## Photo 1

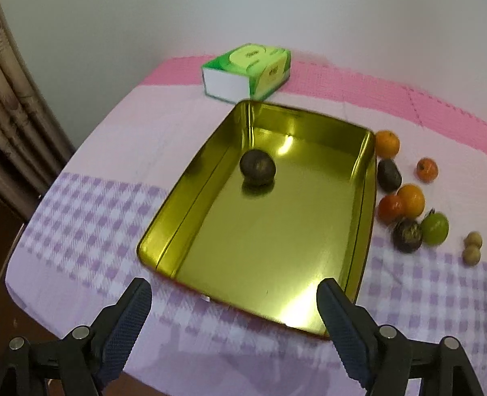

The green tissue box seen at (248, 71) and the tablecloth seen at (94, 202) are 280 millimetres apart.
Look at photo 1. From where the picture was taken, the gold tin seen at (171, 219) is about 231 millimetres away.
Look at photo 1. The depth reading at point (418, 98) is 406 millimetres.
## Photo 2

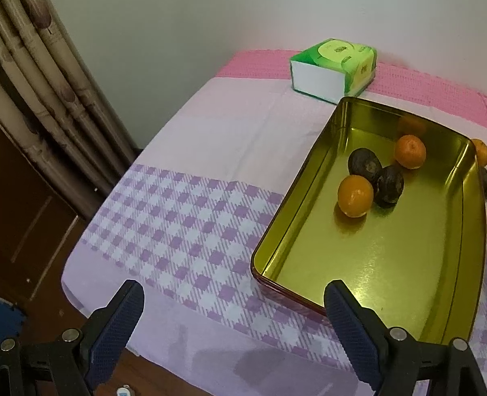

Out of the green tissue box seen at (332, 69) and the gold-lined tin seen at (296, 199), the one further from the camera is the green tissue box.
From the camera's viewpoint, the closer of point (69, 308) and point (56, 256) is point (69, 308).
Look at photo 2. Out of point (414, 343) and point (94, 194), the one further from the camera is point (94, 194).
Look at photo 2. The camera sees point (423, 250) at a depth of 186 millimetres.
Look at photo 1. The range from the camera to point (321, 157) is 304 millimetres.
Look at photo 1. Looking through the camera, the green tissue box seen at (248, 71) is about 332 millimetres away.
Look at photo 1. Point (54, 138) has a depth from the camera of 850 millimetres.
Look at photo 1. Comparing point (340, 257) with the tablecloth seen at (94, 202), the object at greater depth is the tablecloth seen at (94, 202).
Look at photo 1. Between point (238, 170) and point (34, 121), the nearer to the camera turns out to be point (238, 170).
